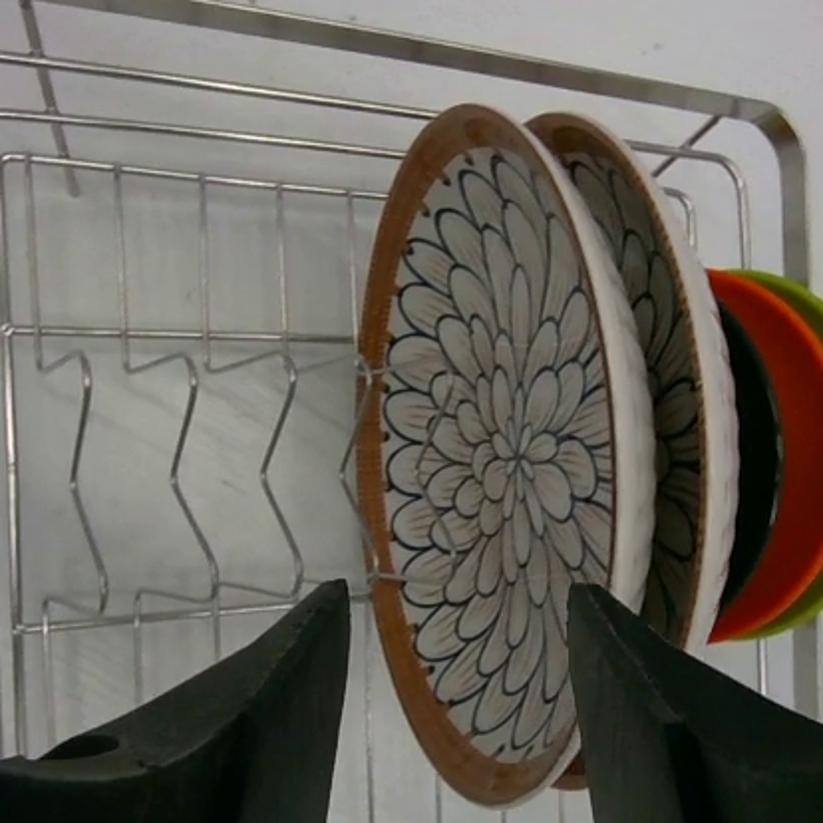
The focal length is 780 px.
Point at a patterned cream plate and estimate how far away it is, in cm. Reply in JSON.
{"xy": [507, 448], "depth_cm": 24.6}
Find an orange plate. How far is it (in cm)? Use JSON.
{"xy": [800, 364], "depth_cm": 26.4}
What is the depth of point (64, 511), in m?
0.30
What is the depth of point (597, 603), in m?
0.13
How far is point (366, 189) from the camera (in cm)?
35.0
